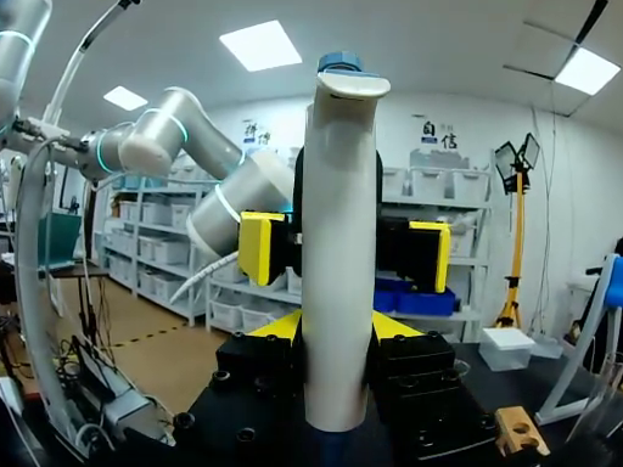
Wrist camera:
[INFO] point x=226, y=26 depth value: 1.54 meters
[INFO] point x=200, y=176 observed depth: 2.37 meters
[INFO] camera-nearest of point x=175, y=311 and point x=481, y=60: point x=481, y=60
